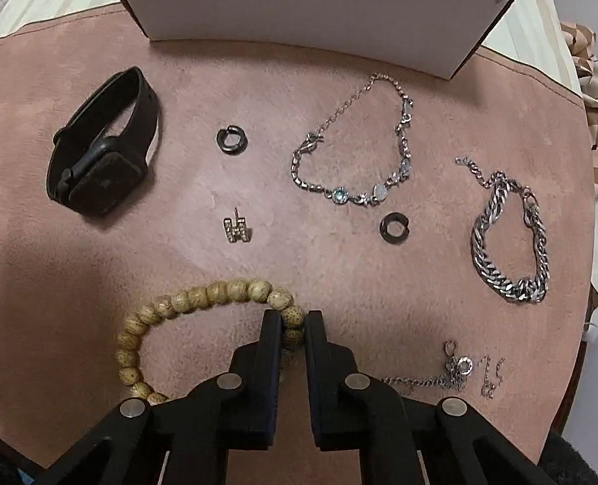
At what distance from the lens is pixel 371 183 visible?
137 millimetres

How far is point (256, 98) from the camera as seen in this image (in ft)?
0.460

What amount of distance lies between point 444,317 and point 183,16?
201 mm

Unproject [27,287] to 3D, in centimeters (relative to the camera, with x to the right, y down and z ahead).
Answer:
(-15.1, 2.5, 12.6)

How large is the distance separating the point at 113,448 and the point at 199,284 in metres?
0.084

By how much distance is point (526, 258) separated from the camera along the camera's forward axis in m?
0.135

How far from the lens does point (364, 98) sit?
0.466 ft

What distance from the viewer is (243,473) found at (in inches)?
4.70

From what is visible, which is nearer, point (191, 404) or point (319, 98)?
point (191, 404)

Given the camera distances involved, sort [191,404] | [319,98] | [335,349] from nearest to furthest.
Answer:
[191,404], [335,349], [319,98]

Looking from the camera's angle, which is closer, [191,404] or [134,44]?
[191,404]

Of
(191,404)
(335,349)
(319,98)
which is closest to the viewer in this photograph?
(191,404)

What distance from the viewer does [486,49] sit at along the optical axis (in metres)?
0.150

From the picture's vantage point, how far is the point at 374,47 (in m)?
0.137

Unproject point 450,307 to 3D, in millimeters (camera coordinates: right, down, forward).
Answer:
(70, 30, 131)

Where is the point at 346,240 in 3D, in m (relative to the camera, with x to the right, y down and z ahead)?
(0.020, -0.001, 0.134)

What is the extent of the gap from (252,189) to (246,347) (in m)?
0.068

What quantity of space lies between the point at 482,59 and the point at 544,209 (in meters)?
0.100

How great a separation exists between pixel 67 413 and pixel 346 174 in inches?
7.64

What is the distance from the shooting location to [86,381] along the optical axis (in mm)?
122

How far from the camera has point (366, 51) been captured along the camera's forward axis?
0.462 feet

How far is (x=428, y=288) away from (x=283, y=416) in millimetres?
86
